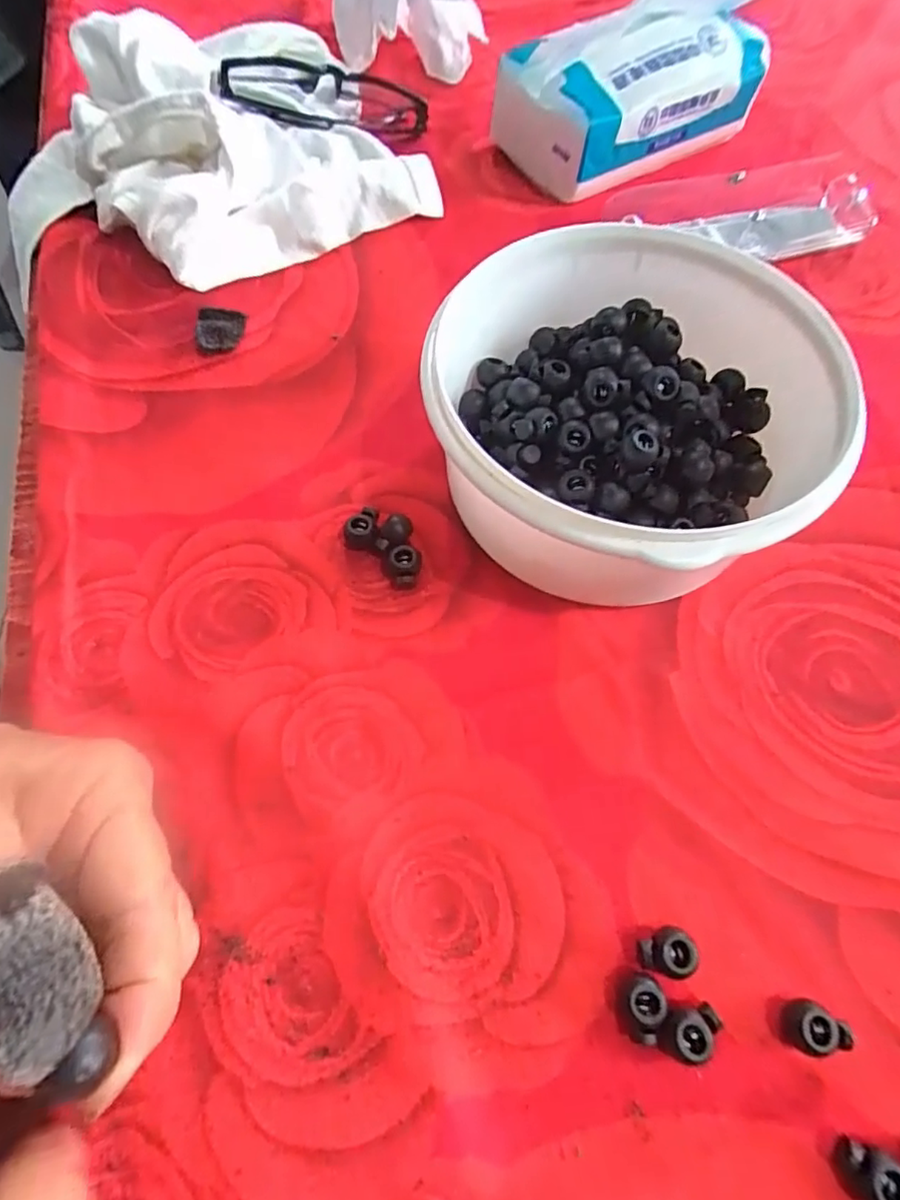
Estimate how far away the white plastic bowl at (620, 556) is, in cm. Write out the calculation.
Edges: (425, 413), (866, 413)
Physical size ≈ 19.0 cm
Size in the image = 866 - 425 = 441 px
Focal length ≈ 590 px
Distance = focal length × physical size / size in the image = 590 × 19.0 / 441 = 25.4 cm
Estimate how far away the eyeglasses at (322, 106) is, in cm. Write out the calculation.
Edges: (215, 78), (428, 116)
Physical size ≈ 14.2 cm
Size in the image = √((428 - 215)² + (116 - 78)²) = 216 px
Distance = focal length × physical size / size in the image = 590 × 14.2 / 216 = 38.8 cm
